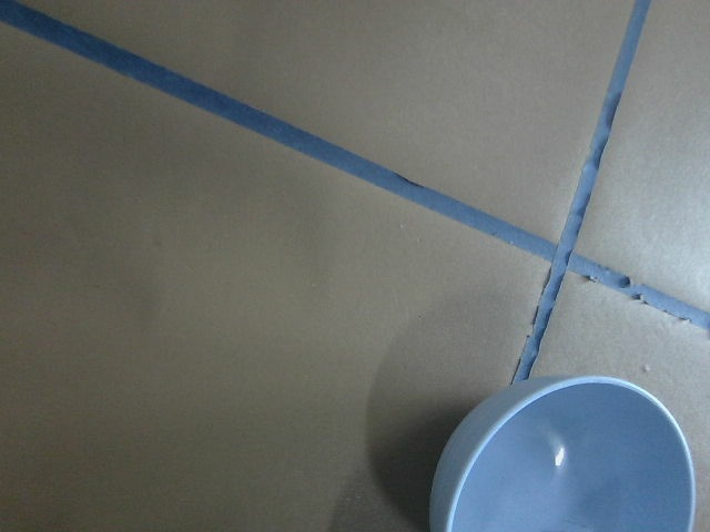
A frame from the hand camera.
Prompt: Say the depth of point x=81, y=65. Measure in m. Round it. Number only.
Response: 0.22

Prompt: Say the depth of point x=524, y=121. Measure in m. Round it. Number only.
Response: 0.28

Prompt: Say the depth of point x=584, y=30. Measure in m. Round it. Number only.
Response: 0.28

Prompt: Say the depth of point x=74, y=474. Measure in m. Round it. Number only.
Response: 0.22

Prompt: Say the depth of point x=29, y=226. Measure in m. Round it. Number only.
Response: 0.21

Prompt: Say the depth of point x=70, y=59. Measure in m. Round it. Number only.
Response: 0.22

